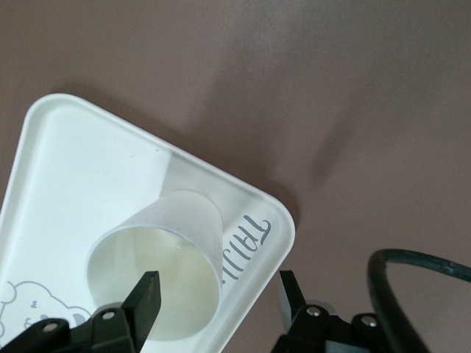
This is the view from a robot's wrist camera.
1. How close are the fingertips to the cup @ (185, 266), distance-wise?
6 centimeters
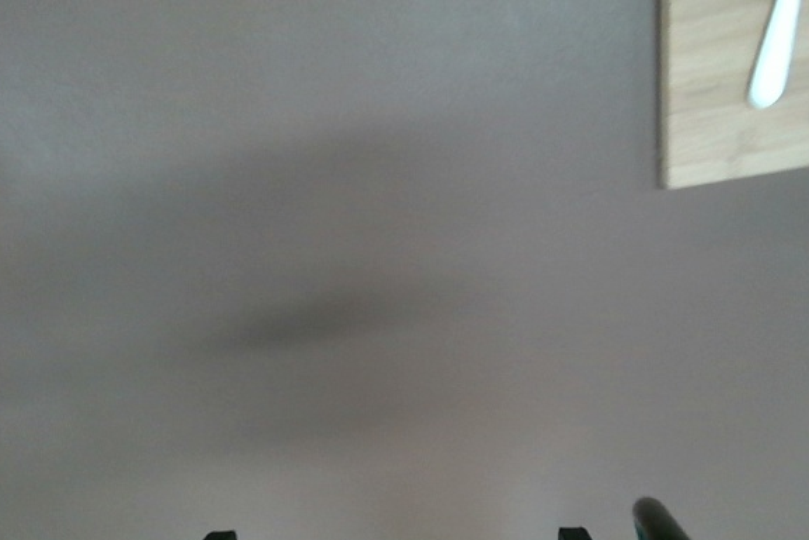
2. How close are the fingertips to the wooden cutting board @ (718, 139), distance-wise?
38 centimeters
